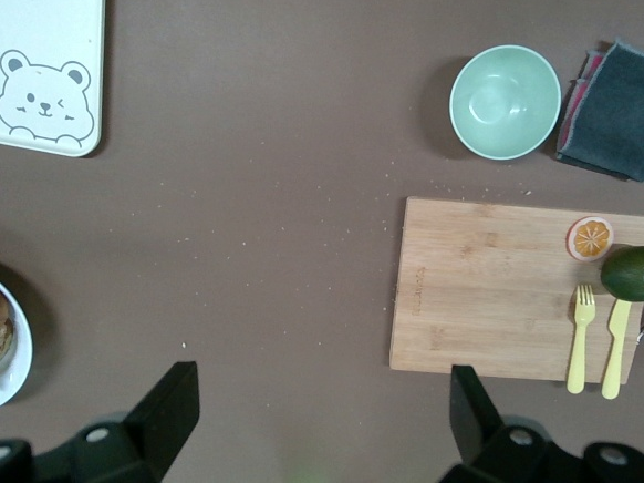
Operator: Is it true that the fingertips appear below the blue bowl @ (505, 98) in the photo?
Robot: yes
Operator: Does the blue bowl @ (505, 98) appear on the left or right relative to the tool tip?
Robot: right
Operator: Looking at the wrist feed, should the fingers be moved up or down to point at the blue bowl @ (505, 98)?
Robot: up
